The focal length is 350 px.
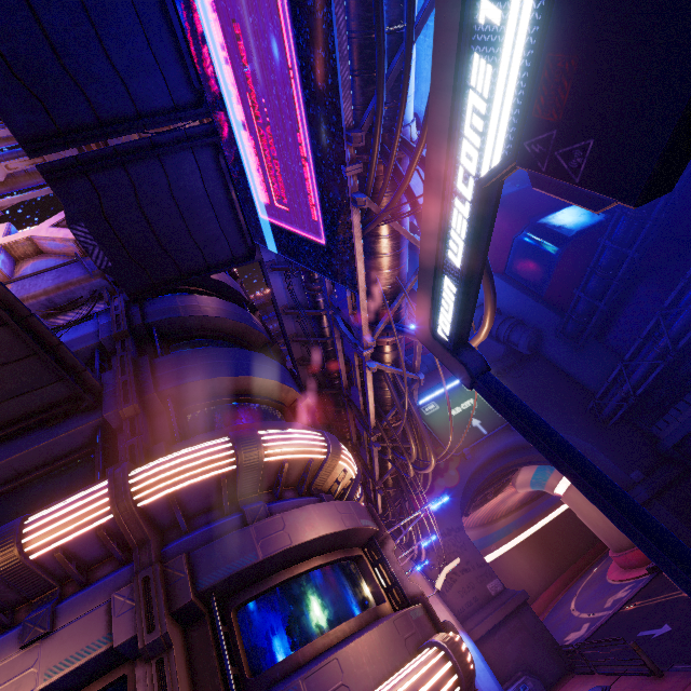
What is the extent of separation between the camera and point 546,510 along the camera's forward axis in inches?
2457

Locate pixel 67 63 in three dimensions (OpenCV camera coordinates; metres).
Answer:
(-5.79, -5.88, 7.20)

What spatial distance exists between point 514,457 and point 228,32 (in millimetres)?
34022

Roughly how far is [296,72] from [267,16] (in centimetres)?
87

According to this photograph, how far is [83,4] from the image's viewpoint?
6848mm

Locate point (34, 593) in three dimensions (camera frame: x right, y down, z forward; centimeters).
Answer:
(-523, 416, 580)

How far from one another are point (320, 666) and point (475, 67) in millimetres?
7264

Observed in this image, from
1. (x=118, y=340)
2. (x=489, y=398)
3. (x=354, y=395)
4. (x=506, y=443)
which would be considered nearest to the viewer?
(x=489, y=398)

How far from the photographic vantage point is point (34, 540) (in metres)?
5.67

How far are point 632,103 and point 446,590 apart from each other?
2797 centimetres

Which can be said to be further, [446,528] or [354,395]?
[446,528]

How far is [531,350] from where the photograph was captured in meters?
32.8

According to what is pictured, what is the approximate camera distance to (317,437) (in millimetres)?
8414

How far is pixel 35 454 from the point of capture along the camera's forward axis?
7930mm

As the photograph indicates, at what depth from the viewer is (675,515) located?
24094 mm

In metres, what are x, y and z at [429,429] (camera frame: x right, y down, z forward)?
(7.28, 7.28, 30.06)

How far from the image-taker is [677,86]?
140 cm

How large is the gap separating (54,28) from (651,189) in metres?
10.5

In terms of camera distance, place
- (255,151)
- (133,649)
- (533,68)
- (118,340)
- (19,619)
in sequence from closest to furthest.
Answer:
(533,68) < (133,649) < (19,619) < (255,151) < (118,340)

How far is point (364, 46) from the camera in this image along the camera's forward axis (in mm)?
5562

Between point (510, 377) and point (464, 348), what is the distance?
33.6 meters

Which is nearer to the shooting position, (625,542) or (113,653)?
(113,653)

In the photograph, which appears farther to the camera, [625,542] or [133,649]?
[625,542]
